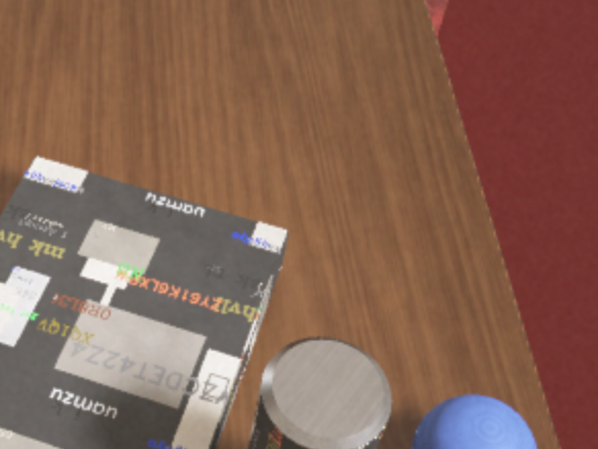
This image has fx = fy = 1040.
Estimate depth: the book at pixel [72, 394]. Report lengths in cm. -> 51.6
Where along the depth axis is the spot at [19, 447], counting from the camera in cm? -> 49.4
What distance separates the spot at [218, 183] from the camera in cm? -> 65.8
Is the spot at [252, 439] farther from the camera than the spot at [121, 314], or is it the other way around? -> spot at [121, 314]
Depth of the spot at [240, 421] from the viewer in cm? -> 55.6
